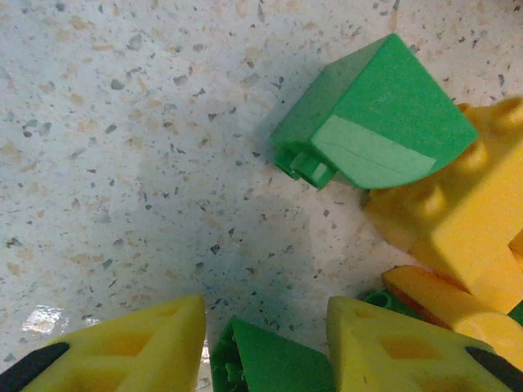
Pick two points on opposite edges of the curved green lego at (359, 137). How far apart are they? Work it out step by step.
Physical span ≈ 3.4 cm
Endpoints: (307, 181), (432, 78)
Span in pixels = √((432 - 307)² + (181 - 78)²) = 162 px
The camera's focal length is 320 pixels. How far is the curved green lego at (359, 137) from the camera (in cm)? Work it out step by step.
Depth = focal length · physical span / span in pixels = 320 · 3.4 / 162 = 6.7 cm
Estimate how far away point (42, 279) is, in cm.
8.6
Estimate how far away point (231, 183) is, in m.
0.093
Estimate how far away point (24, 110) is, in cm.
7.8
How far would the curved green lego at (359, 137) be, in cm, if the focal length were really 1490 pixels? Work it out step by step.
Depth = focal length · physical span / span in pixels = 1490 · 3.4 / 162 = 31.3 cm
